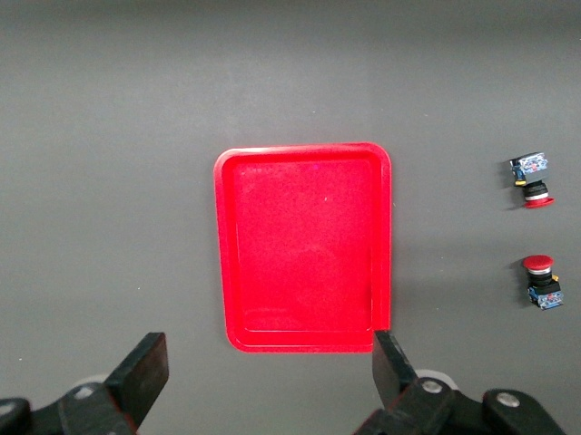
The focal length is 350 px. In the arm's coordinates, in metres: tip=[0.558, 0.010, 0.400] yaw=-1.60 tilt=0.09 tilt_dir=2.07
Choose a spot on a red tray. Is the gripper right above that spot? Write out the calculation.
Red tray: pixel (303, 208)
Spot straight below the gripper: (307, 225)
Offset right in the image: about -0.006 m
Offset up in the image: about 0.028 m
Image right, in the arm's axes = (cos(yaw), sin(yaw)) = (cos(-1.60), sin(-1.60)) = (-0.029, -1.000)
Image up, in the arm's axes = (-sin(yaw), cos(yaw)) = (1.000, -0.029)
Move = offset right * image right + offset up * image up = -0.006 * (-0.029, -1.000) + 0.028 * (1.000, -0.029) = (0.028, 0.005) m
Goal = tip + move = (0.558, 0.010) + (0.028, 0.005) = (0.586, 0.015) m
Length of the move = sqrt(0.028^2 + 0.005^2) = 0.028 m
Lined up (within 0.02 m)? 0.028 >= 0.02, so no
